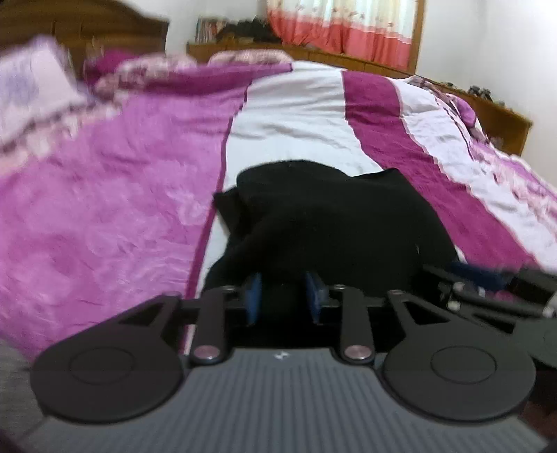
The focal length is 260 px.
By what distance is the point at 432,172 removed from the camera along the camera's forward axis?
508 mm

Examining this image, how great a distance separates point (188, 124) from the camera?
1.830 feet

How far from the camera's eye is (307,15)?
2.268 metres

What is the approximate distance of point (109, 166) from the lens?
33.8cm

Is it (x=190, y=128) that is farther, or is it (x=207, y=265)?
(x=190, y=128)

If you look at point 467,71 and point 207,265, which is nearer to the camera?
point 207,265

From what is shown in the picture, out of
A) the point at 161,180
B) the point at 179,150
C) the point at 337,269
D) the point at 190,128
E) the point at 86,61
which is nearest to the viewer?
the point at 337,269

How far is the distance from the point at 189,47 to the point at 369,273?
2922 mm

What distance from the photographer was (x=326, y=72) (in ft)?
2.451

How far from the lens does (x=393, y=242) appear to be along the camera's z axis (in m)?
0.182

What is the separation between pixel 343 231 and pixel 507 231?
1.302ft

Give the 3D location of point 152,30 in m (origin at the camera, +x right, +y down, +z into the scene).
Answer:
(-1.006, -1.423, 1.413)

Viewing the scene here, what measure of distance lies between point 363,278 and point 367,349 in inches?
3.82

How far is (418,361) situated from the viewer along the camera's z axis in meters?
0.052

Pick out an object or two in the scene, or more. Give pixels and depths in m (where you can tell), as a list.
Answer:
- curtained window (348, 27)
- black garment (331, 223): 0.177 m

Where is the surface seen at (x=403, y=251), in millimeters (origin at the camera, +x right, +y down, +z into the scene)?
(88, 26, 178)

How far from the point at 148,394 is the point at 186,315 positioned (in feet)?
0.145

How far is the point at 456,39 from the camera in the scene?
206.8cm
